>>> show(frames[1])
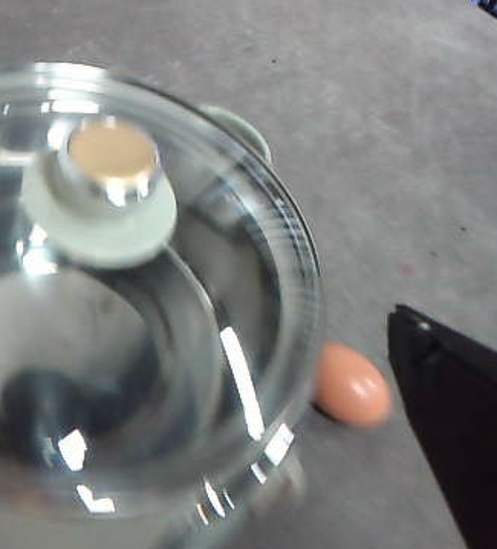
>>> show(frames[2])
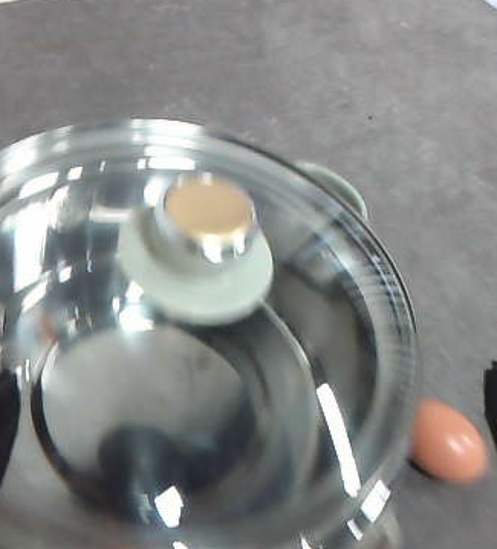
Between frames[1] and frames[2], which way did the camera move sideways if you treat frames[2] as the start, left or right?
Right

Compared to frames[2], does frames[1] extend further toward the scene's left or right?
Right

